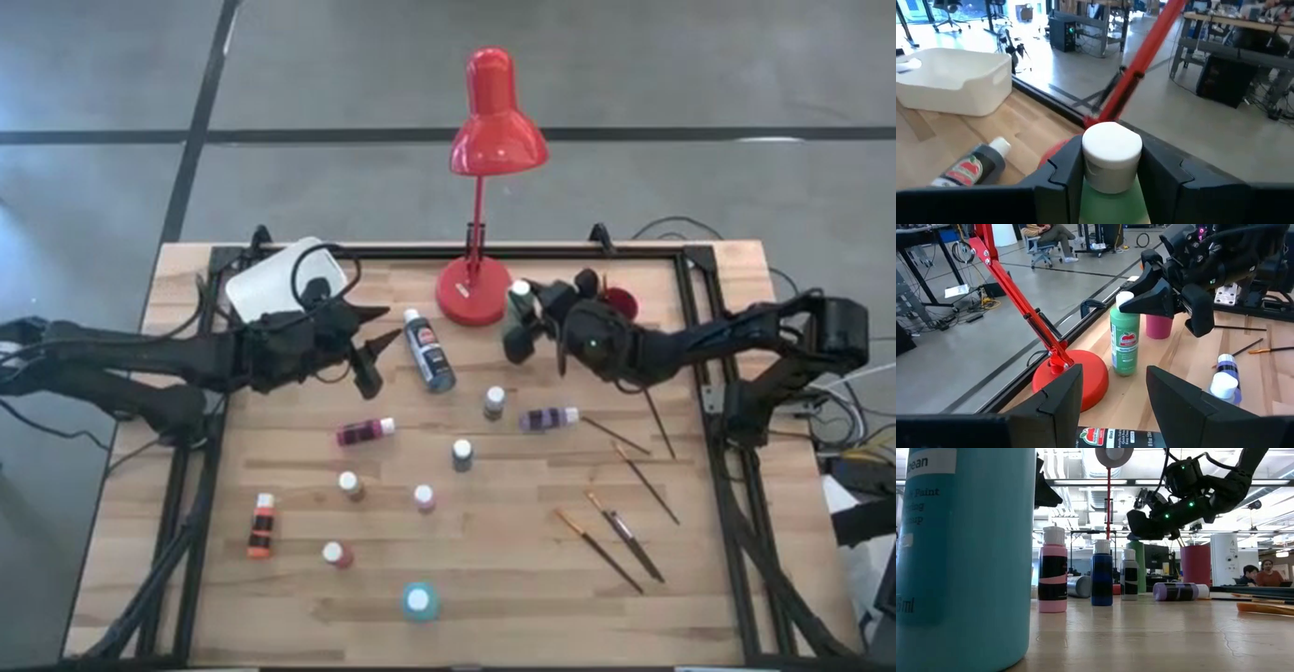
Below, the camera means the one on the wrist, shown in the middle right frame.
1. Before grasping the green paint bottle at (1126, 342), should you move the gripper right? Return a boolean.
True
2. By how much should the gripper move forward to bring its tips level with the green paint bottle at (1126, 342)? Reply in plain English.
The green paint bottle at (1126, 342) is 8.8 inches ahead.
